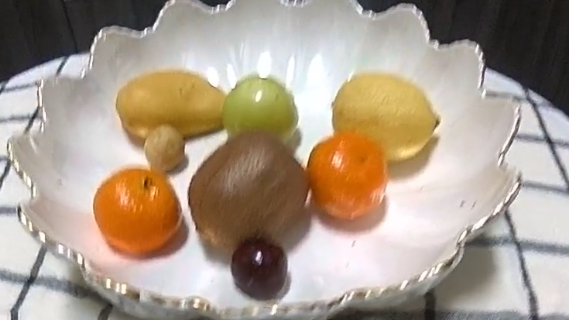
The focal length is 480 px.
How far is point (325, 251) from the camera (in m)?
0.258
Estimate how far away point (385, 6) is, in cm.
69.5
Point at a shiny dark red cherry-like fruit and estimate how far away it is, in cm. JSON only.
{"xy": [259, 266], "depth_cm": 22.7}
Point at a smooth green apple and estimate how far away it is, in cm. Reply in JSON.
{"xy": [259, 107], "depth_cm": 28.4}
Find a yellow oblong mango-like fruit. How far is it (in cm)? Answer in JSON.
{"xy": [167, 104], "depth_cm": 30.1}
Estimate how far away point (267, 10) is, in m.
0.347
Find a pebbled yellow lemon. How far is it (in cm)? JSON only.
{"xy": [385, 118], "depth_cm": 25.8}
